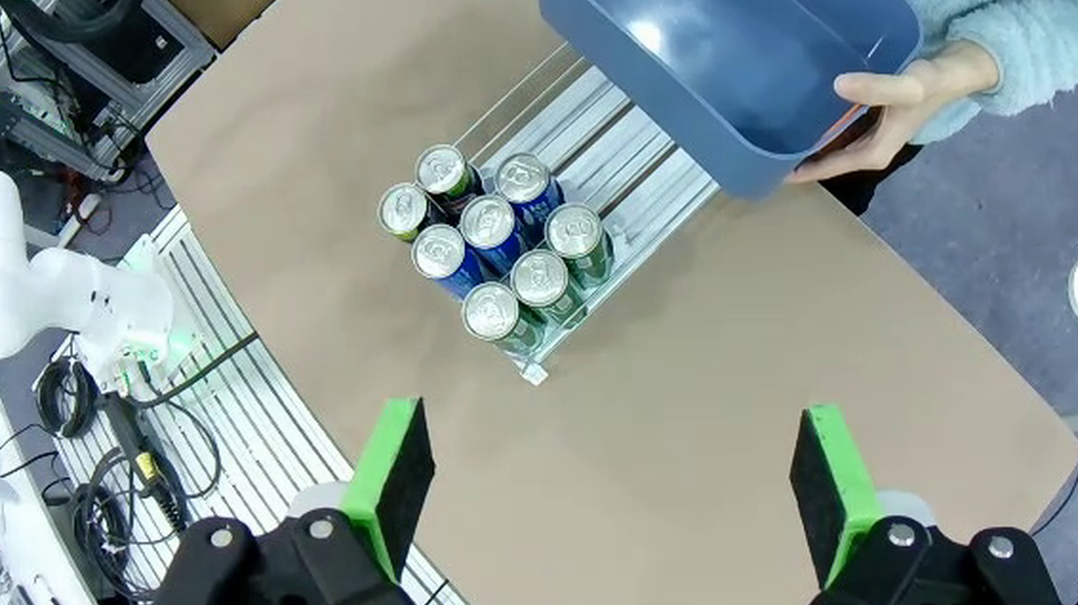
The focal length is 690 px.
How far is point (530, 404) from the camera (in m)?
0.712
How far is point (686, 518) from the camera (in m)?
0.660
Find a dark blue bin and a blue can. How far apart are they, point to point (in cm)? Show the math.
Dark blue bin: pixel (713, 2), depth ≈ 59.0 cm
Blue can: pixel (442, 257), depth ≈ 61.7 cm
Offset across the image ≈ 33.7 cm
Depth offset = 61.7 − 59.0 = 2.7 cm
Straight-line distance = √(offset across the image² + depth offset²) = √(33.7² + 2.7²) = 33.8 cm
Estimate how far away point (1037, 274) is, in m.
1.569
